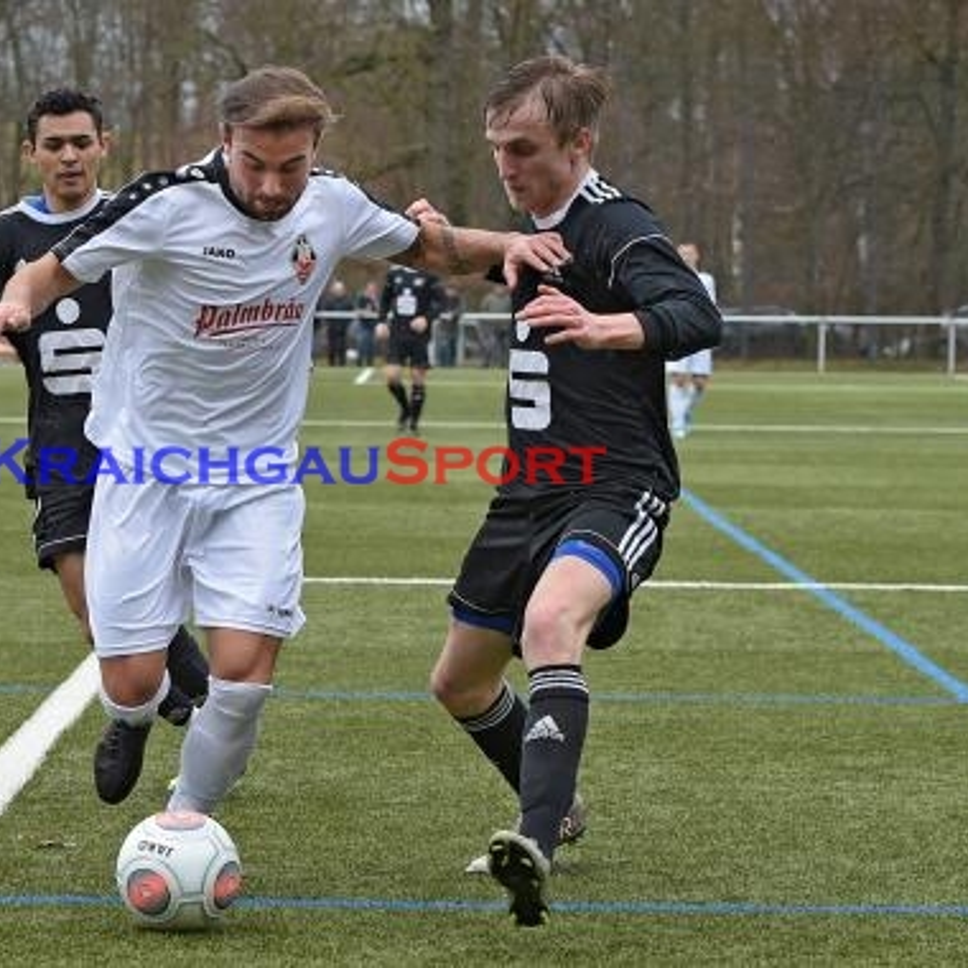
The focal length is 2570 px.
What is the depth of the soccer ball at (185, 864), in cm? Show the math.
Opposite edges: (114, 871), (242, 871)
Real span: about 29.1 cm
Span in pixels = 242 - 114 = 128 px
Depth = focal length * real span / span in pixels = 2570 * 29.1 / 128 = 584.3 cm
